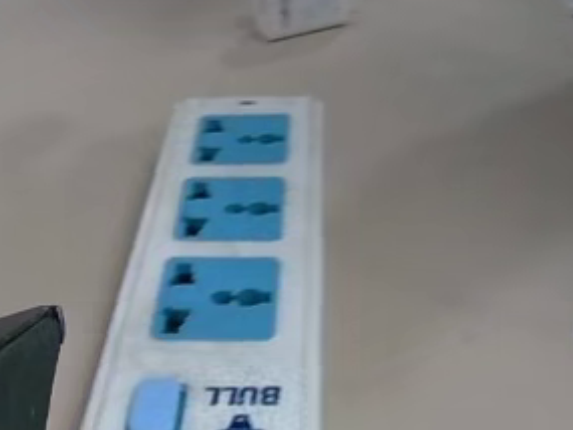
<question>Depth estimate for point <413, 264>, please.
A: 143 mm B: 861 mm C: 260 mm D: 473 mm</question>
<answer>C</answer>
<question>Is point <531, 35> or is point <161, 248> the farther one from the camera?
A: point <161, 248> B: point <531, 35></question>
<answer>B</answer>
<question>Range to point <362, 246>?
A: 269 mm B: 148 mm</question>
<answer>A</answer>
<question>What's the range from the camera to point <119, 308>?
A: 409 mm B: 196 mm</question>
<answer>B</answer>
